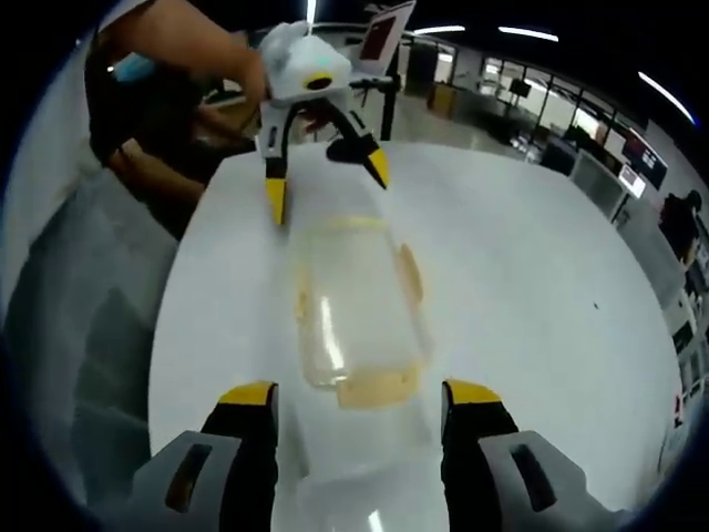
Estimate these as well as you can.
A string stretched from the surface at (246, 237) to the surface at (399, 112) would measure 168.8 in.
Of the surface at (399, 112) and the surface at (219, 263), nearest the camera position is the surface at (219, 263).
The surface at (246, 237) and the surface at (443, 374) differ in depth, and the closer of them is the surface at (443, 374).
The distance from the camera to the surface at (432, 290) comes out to 9.1 in.
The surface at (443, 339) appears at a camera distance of 7.8 in.
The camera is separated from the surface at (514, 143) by 133.8 in.
